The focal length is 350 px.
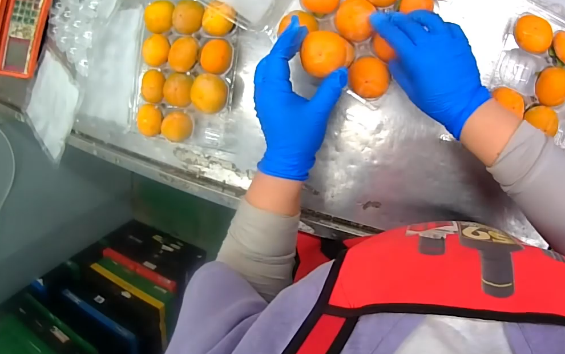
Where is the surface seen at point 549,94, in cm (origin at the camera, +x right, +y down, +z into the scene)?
(32.5, -10.0, 33.3)

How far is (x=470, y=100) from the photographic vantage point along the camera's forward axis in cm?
31.5

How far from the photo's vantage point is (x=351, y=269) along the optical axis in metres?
0.250

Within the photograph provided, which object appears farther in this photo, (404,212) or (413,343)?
(404,212)

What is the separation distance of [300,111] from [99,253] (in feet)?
4.466

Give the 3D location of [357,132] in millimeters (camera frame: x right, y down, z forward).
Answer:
(101, -60, 465)

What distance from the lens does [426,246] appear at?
258mm

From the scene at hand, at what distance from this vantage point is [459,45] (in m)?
0.316

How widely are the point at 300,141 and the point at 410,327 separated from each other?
0.214 metres

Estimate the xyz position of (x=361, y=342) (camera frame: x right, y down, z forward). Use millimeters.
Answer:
(45, 101, 194)

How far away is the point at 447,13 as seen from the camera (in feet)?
1.204

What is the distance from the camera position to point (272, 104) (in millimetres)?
352

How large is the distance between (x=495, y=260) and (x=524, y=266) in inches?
0.95

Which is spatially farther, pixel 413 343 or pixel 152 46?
pixel 152 46

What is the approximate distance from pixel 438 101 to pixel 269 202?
8.12 inches

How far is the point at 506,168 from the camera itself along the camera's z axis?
29.3 centimetres

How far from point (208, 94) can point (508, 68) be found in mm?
397

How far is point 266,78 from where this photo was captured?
1.136 feet

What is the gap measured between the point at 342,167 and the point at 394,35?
0.660 ft

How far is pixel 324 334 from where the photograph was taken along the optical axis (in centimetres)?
20.5
